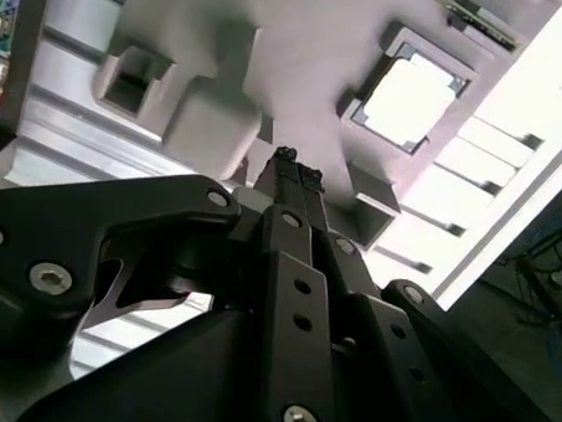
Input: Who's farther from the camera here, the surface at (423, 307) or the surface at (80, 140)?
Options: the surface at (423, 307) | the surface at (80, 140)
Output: the surface at (80, 140)
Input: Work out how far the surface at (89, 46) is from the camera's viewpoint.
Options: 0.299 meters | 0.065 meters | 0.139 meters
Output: 0.299 meters
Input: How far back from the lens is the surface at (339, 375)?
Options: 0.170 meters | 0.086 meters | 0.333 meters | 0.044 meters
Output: 0.086 meters
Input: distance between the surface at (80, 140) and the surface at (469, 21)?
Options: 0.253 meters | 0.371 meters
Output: 0.253 meters
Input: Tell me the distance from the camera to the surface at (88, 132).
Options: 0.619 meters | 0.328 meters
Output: 0.328 meters
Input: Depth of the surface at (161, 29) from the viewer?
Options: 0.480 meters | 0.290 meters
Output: 0.290 meters
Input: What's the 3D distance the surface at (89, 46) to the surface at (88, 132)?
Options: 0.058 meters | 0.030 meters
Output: 0.058 meters
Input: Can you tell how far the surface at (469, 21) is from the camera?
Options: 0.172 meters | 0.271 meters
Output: 0.271 meters
